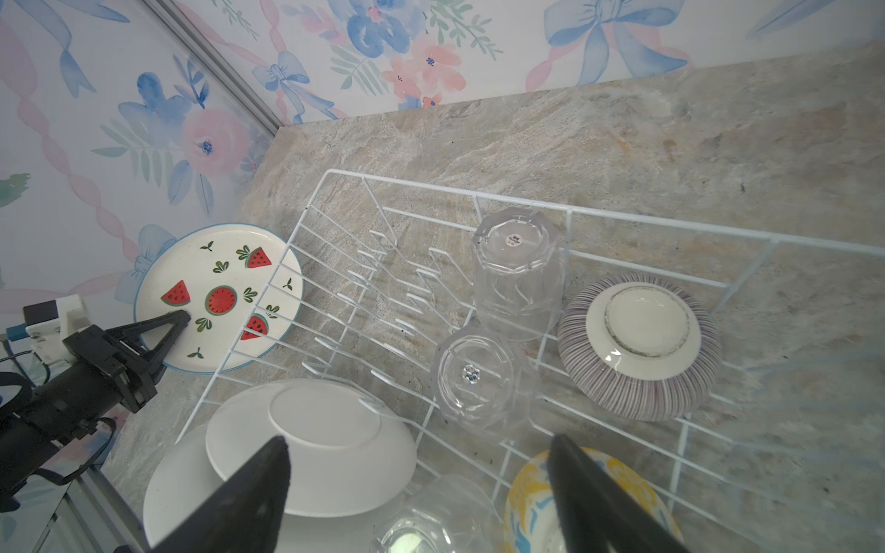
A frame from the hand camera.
Where does the yellow-blue floral bowl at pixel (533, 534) sit, left or right, with respect to the gripper? Tell me briefly.
=> Right, that's it.
How far off is the dish rack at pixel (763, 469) from the fingertips in each gripper direction, in centimeters? Reply in plain English.
=> About 25.2 centimeters to the right, 12.9 centimeters down and 7.8 centimeters forward.
I'm the arm. In my wrist camera, how far is the yellow-blue floral bowl above or below where I'm pointing, in centimeters? Tell me briefly.
=> Just 14.3 centimeters down.
How far does the arm still need to advance before the fingertips are even with the yellow-blue floral bowl, in centimeters? Tell me briefly.
=> 4.6 centimeters from the fingertips.
